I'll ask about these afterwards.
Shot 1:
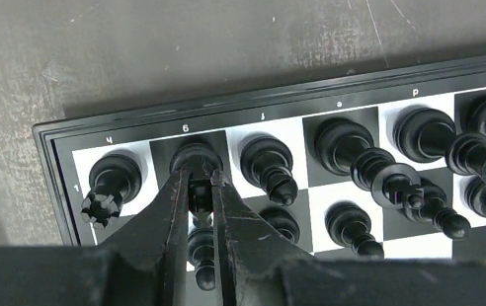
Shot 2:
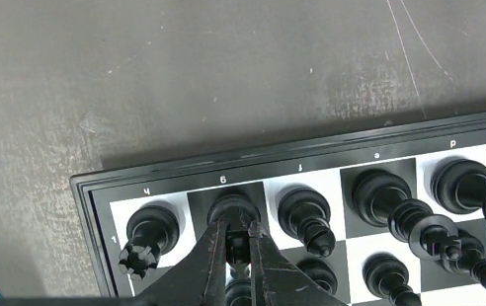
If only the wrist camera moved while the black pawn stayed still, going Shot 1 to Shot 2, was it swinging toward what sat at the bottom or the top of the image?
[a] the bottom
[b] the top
b
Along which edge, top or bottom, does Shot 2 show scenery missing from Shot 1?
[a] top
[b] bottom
a
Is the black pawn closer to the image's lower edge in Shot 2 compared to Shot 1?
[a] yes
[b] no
a
